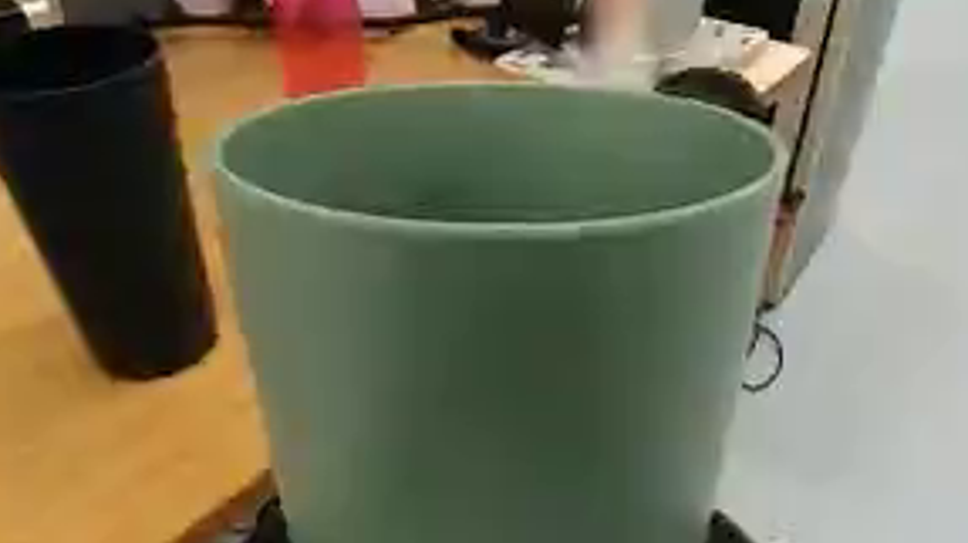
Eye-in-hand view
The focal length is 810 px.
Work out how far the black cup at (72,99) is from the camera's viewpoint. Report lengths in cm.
33.0 cm
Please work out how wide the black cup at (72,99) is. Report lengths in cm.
7.5 cm
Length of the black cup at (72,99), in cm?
17.5 cm
